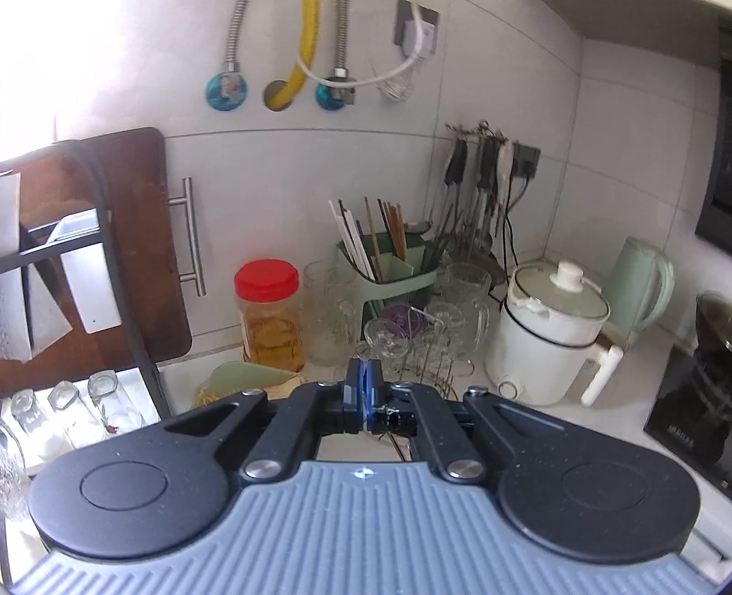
Input: Estimate the camera's range to pixel (x=505, y=39). Use inches. Number only.
Output: 22.3
Input: farther from camera: pixel (x=234, y=25) or pixel (x=605, y=183)?
Output: pixel (x=605, y=183)
Input: Going by depth from the camera, is pixel (x=186, y=356) the nearer one relative to pixel (x=521, y=560)? Reply YES or NO.
Output: NO
Input: Please report the distance between the lens and pixel (x=282, y=213). Use inches. Number only.
Output: 19.6
